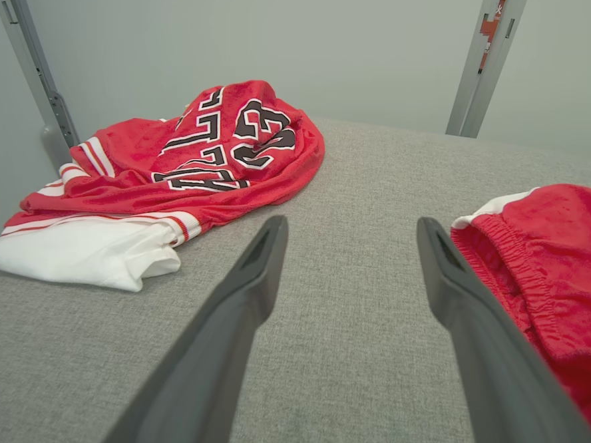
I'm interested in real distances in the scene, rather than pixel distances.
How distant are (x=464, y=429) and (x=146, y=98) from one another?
888 mm

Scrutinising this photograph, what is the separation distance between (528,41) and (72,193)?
76.3 cm

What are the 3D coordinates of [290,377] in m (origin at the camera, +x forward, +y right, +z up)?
(0.176, -0.002, -0.083)

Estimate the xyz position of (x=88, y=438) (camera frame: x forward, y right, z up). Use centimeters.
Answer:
(16.4, -9.7, -10.2)

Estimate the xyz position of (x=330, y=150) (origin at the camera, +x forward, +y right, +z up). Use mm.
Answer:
(357, 39, 79)

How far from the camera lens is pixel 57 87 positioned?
2.767 ft

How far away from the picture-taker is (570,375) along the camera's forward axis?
6.08 inches

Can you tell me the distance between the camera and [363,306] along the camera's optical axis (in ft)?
0.667

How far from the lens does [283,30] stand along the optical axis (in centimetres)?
65.3

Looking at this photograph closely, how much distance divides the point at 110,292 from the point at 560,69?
81.8 centimetres

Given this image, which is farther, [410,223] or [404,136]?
[404,136]

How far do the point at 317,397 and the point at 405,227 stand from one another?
14.4cm

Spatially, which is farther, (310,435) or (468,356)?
(310,435)

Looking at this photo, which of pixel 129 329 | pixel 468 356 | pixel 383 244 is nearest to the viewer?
pixel 468 356

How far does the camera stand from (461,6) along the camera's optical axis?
553 mm

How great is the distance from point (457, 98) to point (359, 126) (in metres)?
0.371

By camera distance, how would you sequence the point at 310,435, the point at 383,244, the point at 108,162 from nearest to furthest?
the point at 310,435
the point at 383,244
the point at 108,162

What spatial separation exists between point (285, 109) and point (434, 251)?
0.298 metres

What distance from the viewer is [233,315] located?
75mm

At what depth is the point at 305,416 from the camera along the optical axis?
0.537ft

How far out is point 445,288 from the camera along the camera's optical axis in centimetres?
7.6

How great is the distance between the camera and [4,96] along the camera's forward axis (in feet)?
1.912

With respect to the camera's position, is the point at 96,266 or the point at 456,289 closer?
the point at 456,289
